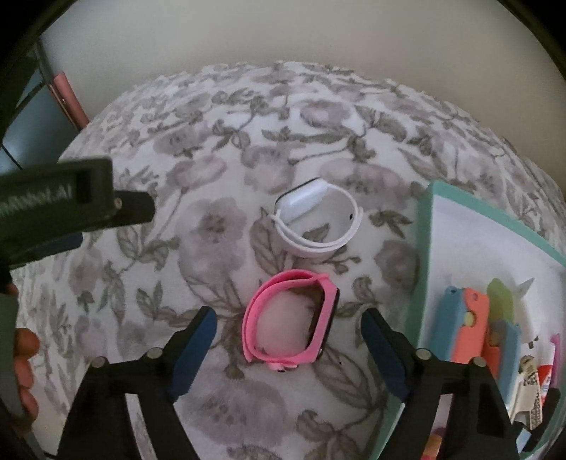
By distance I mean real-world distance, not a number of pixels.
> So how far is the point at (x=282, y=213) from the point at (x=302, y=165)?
73 mm.
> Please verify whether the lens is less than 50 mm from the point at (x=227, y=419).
No.
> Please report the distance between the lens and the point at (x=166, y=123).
248 mm.
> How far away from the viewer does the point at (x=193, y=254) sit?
155 mm.
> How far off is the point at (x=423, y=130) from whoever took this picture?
177 mm.
